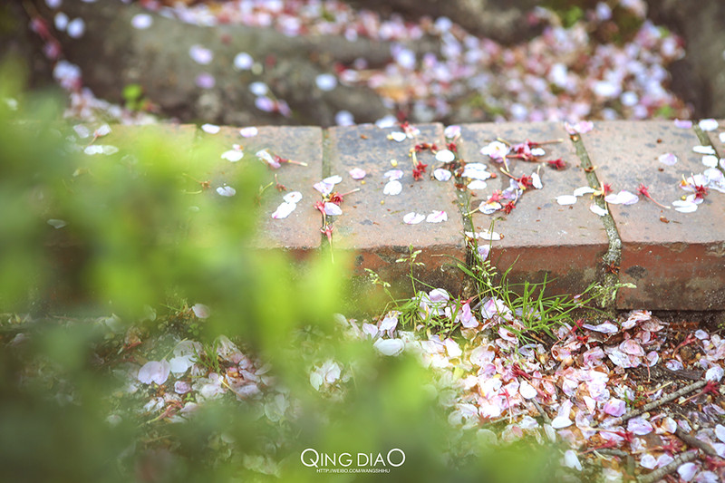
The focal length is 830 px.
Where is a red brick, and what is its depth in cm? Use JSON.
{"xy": [540, 211], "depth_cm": 70.6}
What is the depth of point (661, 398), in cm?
65.7
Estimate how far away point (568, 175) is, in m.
0.746
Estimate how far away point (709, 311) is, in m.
0.717
